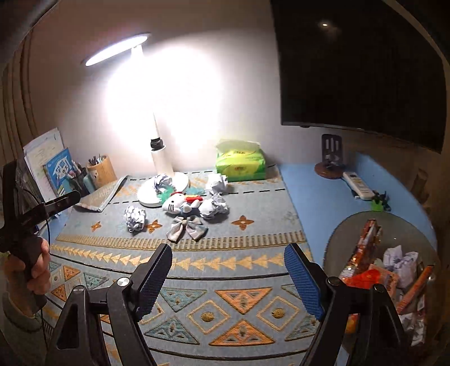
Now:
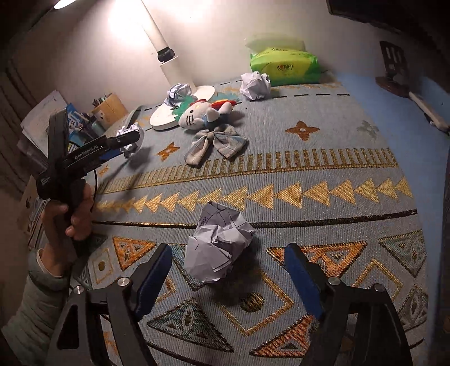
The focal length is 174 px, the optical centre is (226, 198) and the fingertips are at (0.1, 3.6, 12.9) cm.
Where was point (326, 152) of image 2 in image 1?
[255, 238]
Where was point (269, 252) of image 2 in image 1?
[216, 292]
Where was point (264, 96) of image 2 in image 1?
[222, 192]
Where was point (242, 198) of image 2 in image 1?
[202, 264]
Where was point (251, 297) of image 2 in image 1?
[207, 314]
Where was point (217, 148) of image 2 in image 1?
[188, 232]
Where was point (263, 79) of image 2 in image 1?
[222, 180]
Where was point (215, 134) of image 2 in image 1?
[187, 222]
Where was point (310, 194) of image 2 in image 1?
[240, 263]
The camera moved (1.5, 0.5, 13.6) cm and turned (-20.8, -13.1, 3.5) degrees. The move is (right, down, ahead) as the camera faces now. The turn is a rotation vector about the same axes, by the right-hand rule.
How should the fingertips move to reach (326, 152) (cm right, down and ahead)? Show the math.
Match in image 1: (255, 238)
Lens distortion: too large to triangulate
Depth ≈ 16.3 cm
Right of the camera ≈ 11.0 cm
Down from the camera ≈ -5.1 cm
From the fingertips = (right, down, depth) − fingertips = (11.0, -5.1, 16.3) − (0.1, 3.6, 12.9) = (10.9, -8.7, 3.4) cm
Between the fingers? no
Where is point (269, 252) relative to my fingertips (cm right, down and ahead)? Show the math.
Match in image 1: (216, 292)
Lens distortion: too large to triangulate
Depth ≈ 13.1 cm
Right of the camera ≈ 3.3 cm
Down from the camera ≈ 4.3 cm
From the fingertips = (right, down, depth) − fingertips = (3.3, 4.3, 13.1) − (0.1, 3.6, 12.9) = (3.2, 0.7, 0.2) cm
Between the fingers? maybe
